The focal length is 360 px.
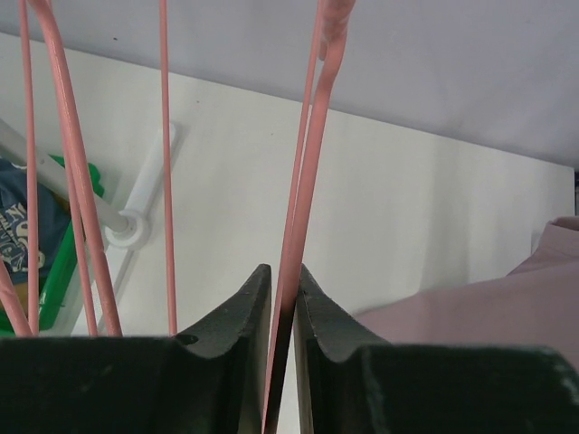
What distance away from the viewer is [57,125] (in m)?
0.576

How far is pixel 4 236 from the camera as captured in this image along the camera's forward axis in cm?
44.9

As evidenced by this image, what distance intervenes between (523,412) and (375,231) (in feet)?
1.770

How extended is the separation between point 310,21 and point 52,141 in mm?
446

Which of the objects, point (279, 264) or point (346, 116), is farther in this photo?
point (346, 116)

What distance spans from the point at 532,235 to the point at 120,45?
29.80 inches

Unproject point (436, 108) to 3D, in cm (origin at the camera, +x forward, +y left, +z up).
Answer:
(57.0, -23.8, 18.1)

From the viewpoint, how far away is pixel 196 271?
522 mm

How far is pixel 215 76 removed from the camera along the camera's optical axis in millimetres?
613

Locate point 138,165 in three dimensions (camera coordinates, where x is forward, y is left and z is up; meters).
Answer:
(0.566, 0.241, 0.088)

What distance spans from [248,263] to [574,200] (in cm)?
56.2

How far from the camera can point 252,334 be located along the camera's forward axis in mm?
77

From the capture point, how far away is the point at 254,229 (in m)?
0.546

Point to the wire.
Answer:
(311, 164)

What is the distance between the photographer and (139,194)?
530 millimetres

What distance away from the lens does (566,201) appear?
0.595 metres

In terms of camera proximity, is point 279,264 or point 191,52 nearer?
point 279,264
